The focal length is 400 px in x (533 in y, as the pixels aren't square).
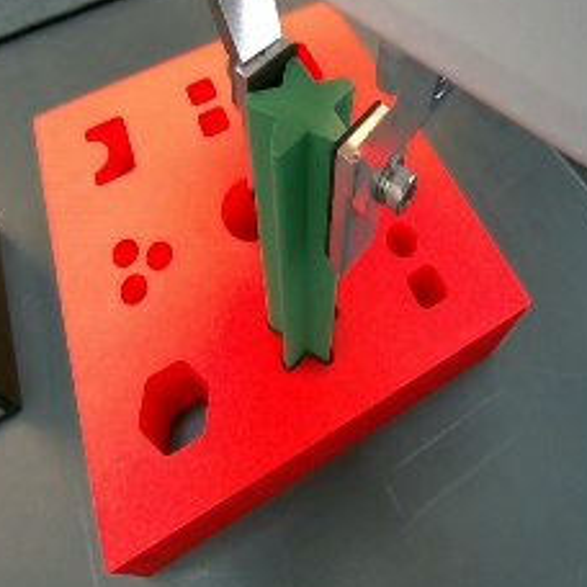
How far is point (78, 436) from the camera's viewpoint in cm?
23.6

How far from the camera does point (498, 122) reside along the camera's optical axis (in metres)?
0.326

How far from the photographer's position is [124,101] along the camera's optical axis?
0.883ft

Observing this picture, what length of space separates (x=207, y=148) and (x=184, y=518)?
163 mm

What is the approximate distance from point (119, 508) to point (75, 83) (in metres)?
0.292

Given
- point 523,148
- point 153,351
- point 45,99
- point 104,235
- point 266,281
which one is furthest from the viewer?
point 45,99

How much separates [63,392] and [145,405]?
0.085 meters

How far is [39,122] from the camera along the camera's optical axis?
264 millimetres

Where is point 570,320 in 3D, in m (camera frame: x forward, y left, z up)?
(0.262, -0.180, -0.013)

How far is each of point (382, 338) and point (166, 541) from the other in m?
0.124

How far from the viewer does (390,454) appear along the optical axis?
0.232 meters

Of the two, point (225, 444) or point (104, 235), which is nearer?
point (225, 444)

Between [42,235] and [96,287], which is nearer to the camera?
[96,287]

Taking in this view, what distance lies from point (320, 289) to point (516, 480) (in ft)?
0.500

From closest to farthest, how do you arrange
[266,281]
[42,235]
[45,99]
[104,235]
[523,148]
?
[266,281] → [104,235] → [42,235] → [523,148] → [45,99]

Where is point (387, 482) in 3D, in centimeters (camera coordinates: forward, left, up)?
(22.7, -5.3, -8.0)

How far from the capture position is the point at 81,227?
231mm

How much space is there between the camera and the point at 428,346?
203 millimetres

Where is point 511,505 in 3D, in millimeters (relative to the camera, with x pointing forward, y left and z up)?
(222, -120, -88)

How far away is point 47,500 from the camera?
22.3cm

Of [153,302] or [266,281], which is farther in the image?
[153,302]

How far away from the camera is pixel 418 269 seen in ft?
0.724

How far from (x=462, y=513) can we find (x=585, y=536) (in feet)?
0.212
